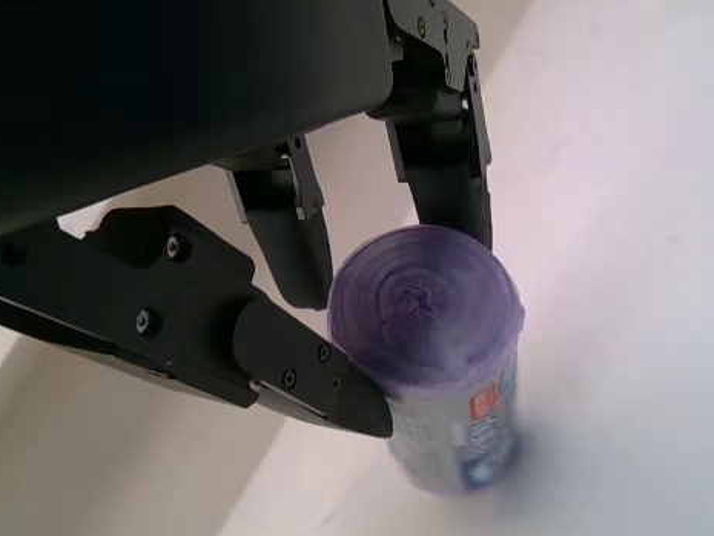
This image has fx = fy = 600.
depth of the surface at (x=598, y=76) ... 26.6 cm
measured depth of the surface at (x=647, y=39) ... 25.0 cm
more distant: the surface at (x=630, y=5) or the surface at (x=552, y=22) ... The surface at (x=552, y=22)
